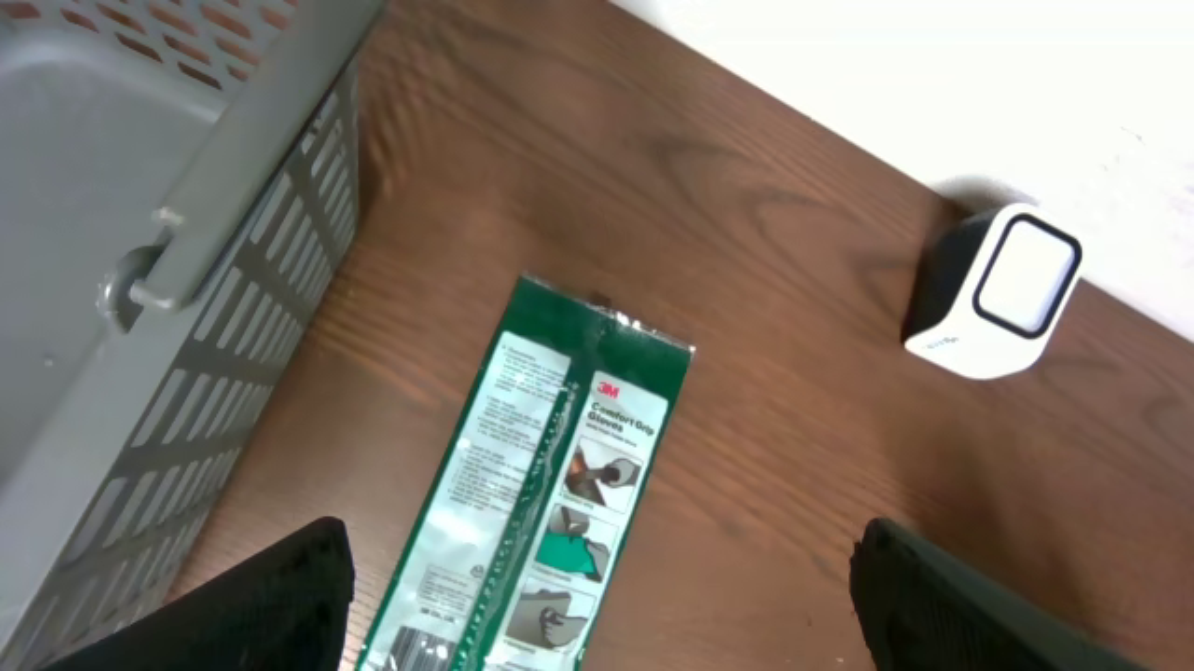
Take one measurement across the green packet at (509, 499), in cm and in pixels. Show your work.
True size ≈ 13.7 cm
Opposite edges: (438, 470), (624, 547)
Apparent size = √((624 - 438)² + (547 - 470)²) = 201 px
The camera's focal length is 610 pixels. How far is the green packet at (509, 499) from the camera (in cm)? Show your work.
Depth = focal length × true size / apparent size = 610 × 13.7 / 201 = 41.6 cm
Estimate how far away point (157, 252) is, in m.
0.135
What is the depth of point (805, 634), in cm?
45.2
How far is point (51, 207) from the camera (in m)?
0.349
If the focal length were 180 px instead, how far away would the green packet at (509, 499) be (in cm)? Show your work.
Depth = focal length × true size / apparent size = 180 × 13.7 / 201 = 12.3 cm
